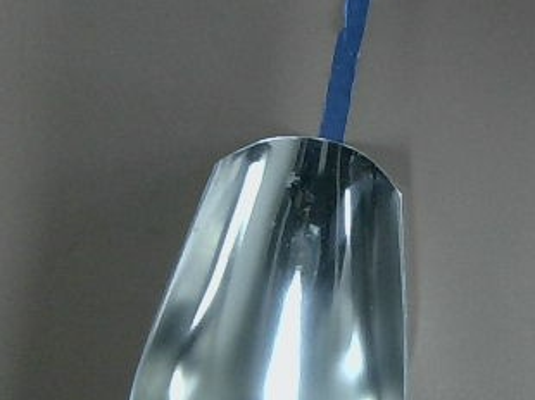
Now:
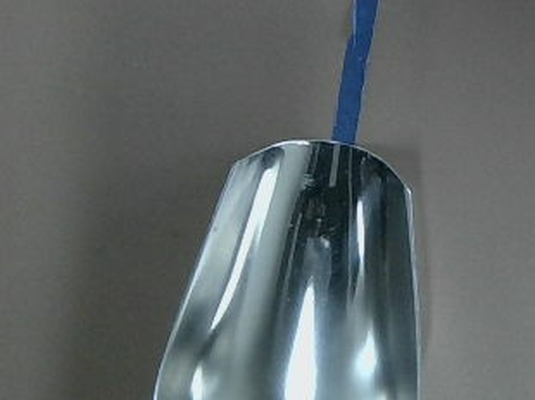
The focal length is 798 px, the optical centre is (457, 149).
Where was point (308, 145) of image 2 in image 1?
[295, 141]
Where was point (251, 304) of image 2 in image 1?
[232, 304]
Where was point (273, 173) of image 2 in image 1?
[259, 169]
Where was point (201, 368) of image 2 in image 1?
[179, 371]
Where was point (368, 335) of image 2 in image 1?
[353, 338]
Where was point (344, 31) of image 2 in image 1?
[335, 24]
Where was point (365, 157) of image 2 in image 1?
[354, 156]
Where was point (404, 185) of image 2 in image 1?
[394, 186]
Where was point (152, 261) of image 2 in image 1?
[129, 257]
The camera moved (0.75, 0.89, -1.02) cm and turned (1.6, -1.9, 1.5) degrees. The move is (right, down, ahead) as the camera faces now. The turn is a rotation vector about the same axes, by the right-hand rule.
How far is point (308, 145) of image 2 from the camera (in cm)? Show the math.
Same point in image 1: (295, 141)
Lens distortion: small
Without the rotation = (295, 141) rotated by (-1.6, 1.9, -1.5) degrees = (322, 167)
Parallax in y = 167 - 145 = 22 px
Pixels from centre = 167 - 149 = 18 px
Depth = (focal length * move down - pixels from centre * move ahead) / parallax = (798 * 0.89 - 18 * (-1.02)) / 22 = (710.22 - (-18.36)) / 22 = 728.58 / 22 = 33.1 cm
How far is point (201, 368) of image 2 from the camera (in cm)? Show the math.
Same point in image 1: (179, 371)
Lens distortion: small
Without the rotation = (179, 371) rotated by (-1.6, 1.9, -1.5) degrees = (212, 400)
Parallax in y = 400 - 368 = 32 px
Pixels from centre = 400 - 149 = 251 px
Depth = (focal length * move down - pixels from centre * move ahead) / parallax = (798 * 0.89 - 251 * (-1.02)) / 32 = (710.22 - (-256.02)) / 32 = 966.24 / 32 = 30.2 cm
